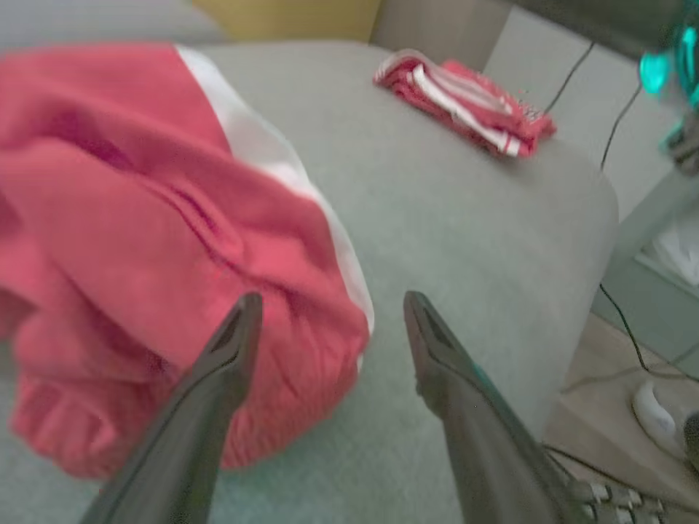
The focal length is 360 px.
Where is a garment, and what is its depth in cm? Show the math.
Pixel: (450, 92)
Edge pixels: (450, 127), (481, 75)
Apparent size = sqrt((481 - 450)**2 + (127 - 75)**2) = 61 px
Actual size ~ 5.9 cm
Depth = focal length * actual size / apparent size = 360 * 5.9 / 61 = 34.8 cm
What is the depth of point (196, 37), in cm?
59.2
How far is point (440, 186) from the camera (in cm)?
29.9
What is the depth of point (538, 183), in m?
0.36
